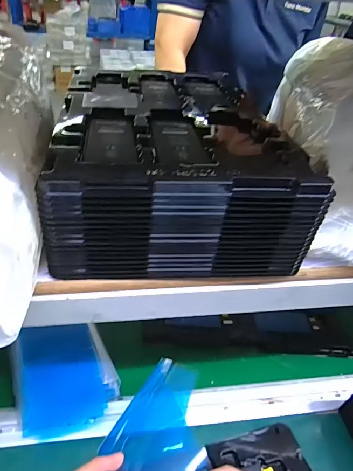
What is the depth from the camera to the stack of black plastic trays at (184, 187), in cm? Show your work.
Edge pixels: (37, 179), (332, 179)
Actual size across the view ~ 34.6 cm
Apparent size = 332 - 37 = 295 px
Focal length ~ 340 px
Depth = focal length * actual size / apparent size = 340 * 34.6 / 295 = 39.9 cm
